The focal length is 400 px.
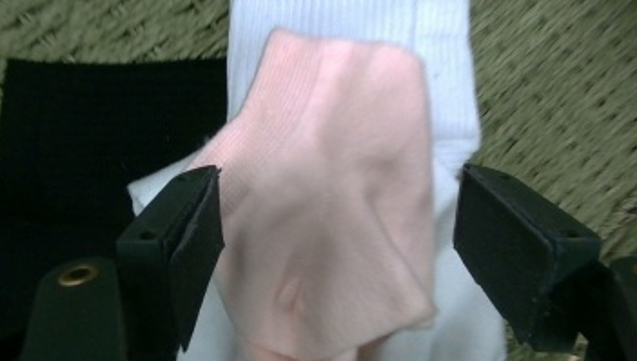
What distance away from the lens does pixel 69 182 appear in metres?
0.128

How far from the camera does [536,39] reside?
0.185 meters

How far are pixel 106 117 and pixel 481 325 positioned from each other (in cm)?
15.7

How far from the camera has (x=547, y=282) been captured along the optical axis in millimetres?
70

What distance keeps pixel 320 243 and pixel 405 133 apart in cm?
4.0

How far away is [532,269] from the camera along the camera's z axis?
0.240 ft

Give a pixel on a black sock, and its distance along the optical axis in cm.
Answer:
(89, 140), 13.1 cm

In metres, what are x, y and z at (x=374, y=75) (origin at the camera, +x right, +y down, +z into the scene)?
(0.016, -0.030, 0.113)

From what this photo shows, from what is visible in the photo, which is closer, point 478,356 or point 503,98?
point 478,356

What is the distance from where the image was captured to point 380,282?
10.6 centimetres

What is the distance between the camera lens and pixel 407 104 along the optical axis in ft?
0.373

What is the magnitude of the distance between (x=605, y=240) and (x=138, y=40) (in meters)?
0.220

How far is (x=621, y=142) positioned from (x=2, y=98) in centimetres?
25.9

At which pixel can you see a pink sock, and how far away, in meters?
[334,222], 0.110 meters

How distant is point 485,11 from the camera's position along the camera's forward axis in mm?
179

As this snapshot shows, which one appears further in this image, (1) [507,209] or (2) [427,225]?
(2) [427,225]

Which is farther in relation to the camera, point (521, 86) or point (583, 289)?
point (521, 86)

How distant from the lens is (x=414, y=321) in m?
0.104

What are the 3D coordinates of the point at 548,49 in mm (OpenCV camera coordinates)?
(108, -61, 186)
